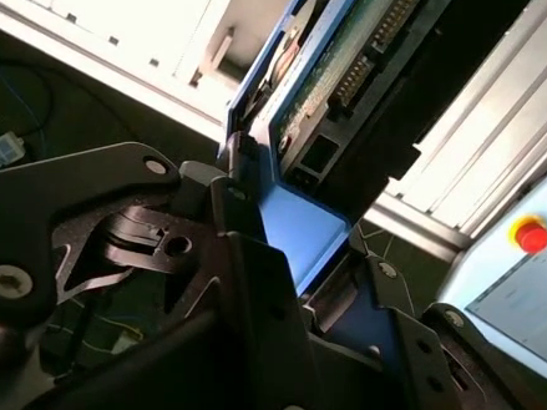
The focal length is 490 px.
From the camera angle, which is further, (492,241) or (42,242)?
(492,241)

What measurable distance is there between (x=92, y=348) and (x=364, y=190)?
5.744 feet

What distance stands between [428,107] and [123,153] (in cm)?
6.9

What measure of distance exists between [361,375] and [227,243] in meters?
0.035

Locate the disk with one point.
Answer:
(343, 50)

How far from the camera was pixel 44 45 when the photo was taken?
431mm

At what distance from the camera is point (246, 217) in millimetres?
110

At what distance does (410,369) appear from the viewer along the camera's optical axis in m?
0.090

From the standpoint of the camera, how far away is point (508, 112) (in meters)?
0.490

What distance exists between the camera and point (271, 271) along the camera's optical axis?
92 mm

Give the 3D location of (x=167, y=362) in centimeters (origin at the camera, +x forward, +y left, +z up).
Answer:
(7.2, 1.6, -2.3)

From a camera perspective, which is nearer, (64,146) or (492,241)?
(492,241)

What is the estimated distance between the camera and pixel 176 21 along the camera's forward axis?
0.432 metres

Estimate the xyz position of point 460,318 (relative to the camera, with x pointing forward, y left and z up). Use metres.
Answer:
(0.126, -0.047, -0.029)

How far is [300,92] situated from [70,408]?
11.7 centimetres

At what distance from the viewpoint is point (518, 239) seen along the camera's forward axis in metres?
0.500

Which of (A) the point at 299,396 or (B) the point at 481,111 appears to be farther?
(B) the point at 481,111

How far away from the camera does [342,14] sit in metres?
0.149
